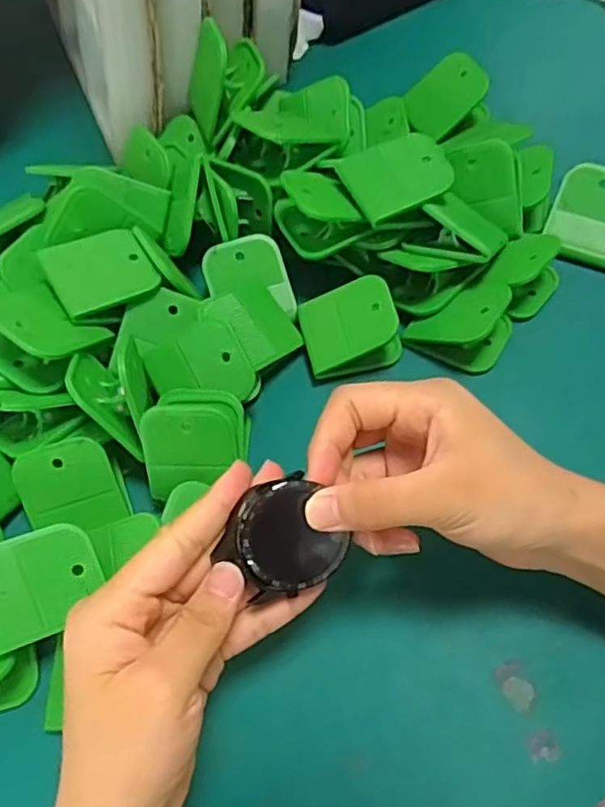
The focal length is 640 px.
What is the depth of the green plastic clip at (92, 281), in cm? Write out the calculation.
Endpoints: (51, 288), (148, 254)
Real span ≈ 5.5 cm
Apparent span = √((148 - 51)² + (288 - 254)²) = 103 px
Depth = focal length × real span / apparent span = 640 × 5.5 / 103 = 34.2 cm
